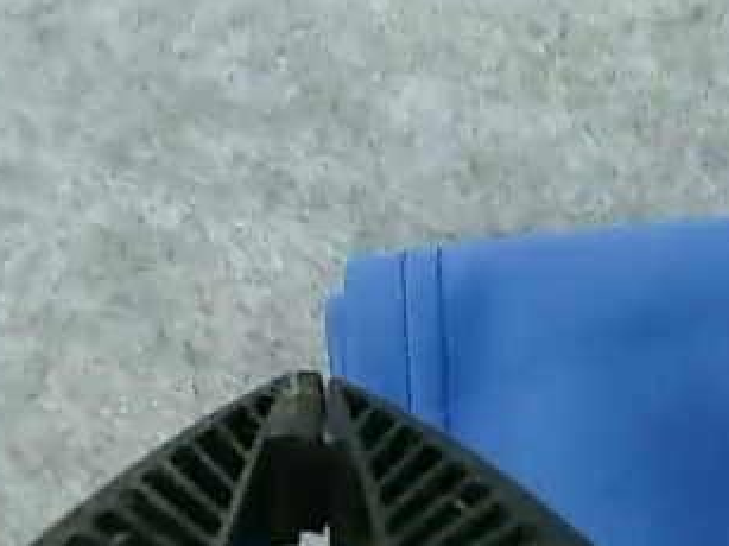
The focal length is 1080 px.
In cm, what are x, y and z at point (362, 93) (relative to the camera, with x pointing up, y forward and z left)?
(3.7, 22.2, 0.0)

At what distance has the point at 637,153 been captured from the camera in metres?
0.20

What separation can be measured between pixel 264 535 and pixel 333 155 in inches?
4.48

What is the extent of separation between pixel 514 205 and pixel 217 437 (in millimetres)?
103

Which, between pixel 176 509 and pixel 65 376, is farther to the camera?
pixel 65 376

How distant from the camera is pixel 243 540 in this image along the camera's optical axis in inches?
4.33

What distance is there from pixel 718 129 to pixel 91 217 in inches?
5.03

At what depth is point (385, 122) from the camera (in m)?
0.22

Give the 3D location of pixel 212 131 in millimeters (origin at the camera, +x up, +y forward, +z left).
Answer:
(30, 228, 32)

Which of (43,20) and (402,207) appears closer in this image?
(402,207)

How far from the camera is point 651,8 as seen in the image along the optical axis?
21.3 centimetres

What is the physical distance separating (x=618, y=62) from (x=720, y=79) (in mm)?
19

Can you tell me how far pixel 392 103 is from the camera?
0.22 meters

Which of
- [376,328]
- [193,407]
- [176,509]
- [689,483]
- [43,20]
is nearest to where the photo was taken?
[176,509]

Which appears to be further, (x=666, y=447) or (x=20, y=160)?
(x=20, y=160)

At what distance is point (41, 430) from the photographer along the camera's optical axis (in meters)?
0.22

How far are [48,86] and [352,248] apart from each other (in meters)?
0.08

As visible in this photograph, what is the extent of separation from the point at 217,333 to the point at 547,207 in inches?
2.71

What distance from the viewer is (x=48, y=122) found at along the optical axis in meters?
0.24

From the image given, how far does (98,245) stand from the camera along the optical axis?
226mm

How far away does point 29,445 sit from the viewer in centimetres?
21.5

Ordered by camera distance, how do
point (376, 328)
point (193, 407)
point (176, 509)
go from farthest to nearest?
point (193, 407), point (376, 328), point (176, 509)

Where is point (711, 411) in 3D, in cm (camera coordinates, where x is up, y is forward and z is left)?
(-2.1, 16.3, -5.2)
